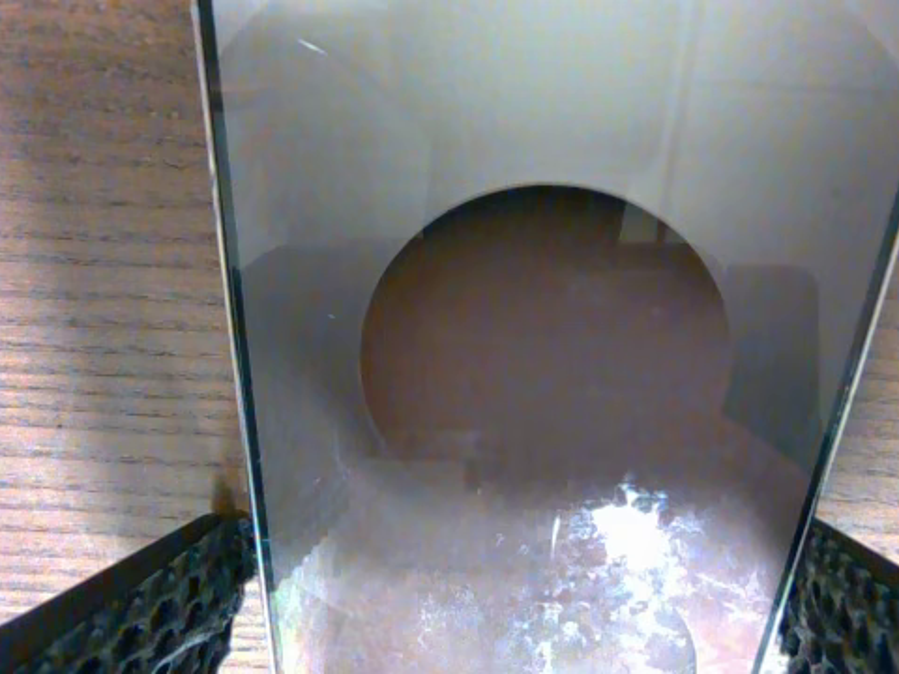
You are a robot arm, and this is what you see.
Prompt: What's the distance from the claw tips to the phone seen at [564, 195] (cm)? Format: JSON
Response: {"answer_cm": 5.6}

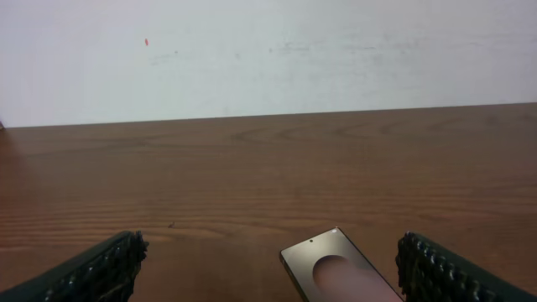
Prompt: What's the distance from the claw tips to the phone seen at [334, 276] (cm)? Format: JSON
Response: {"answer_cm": 19.7}

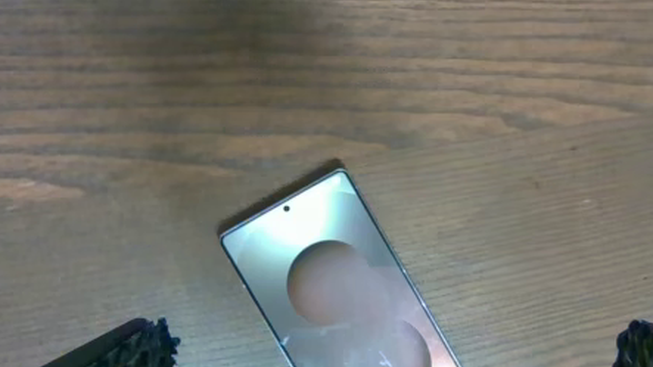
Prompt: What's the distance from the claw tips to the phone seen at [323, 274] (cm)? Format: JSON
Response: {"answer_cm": 16.6}

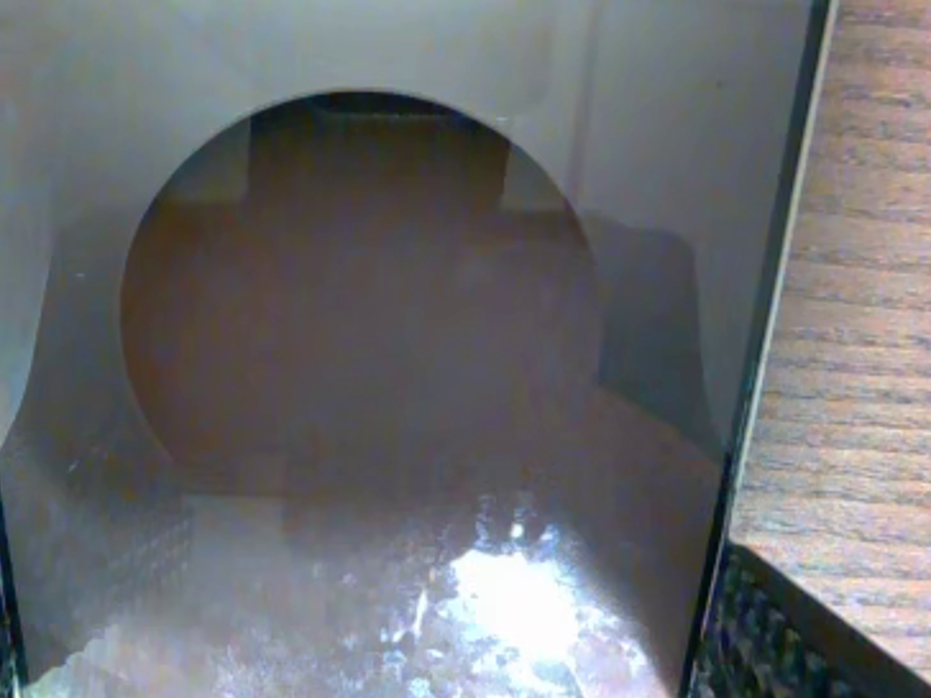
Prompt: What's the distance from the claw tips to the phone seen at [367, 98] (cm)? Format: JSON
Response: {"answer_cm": 5.7}

